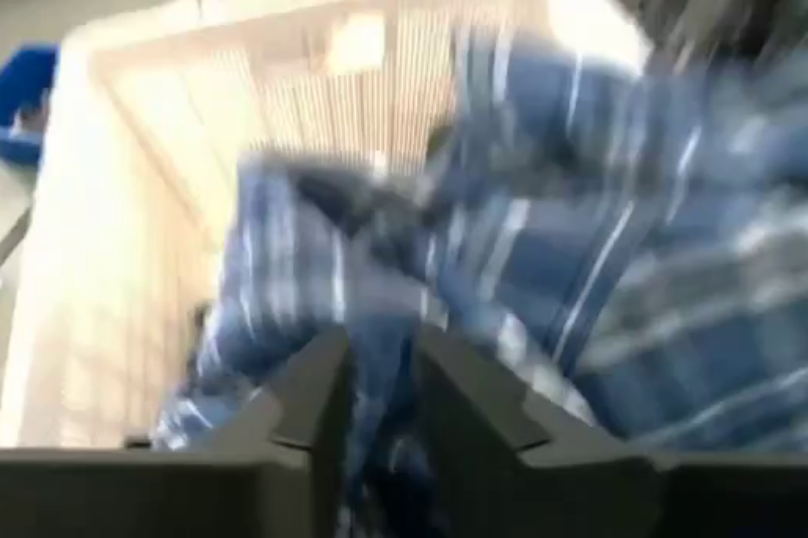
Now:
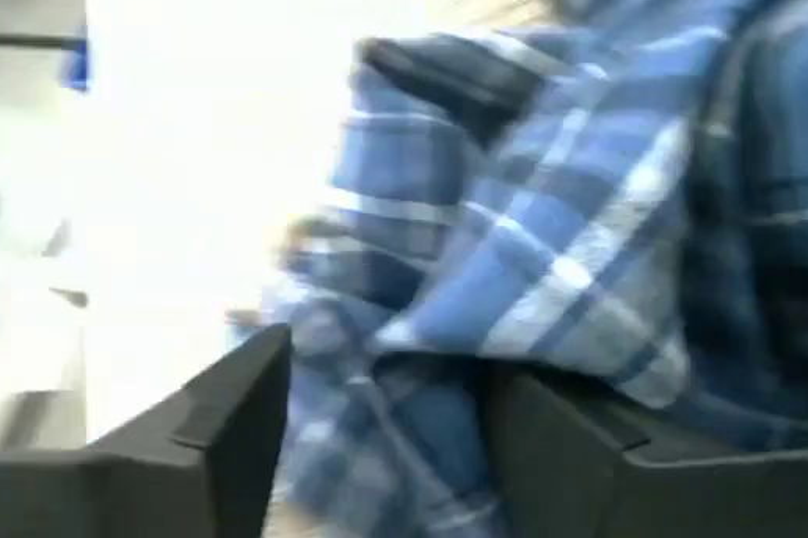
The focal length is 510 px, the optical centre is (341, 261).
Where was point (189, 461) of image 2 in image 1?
on the gripper
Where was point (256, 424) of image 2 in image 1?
on the gripper
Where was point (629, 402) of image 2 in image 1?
on the gripper
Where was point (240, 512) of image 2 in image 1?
on the gripper
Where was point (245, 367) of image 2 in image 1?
on the gripper
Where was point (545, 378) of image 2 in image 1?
on the gripper
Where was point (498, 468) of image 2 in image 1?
on the gripper
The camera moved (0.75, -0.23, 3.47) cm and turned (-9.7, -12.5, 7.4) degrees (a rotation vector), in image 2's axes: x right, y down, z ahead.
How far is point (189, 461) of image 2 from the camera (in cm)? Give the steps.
In image 1: it moves with the camera, so can't triangulate
Depth ≈ 5.4 cm
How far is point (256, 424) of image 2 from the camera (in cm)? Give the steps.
In image 1: it moves with the camera, so can't triangulate
Depth ≈ 7.6 cm
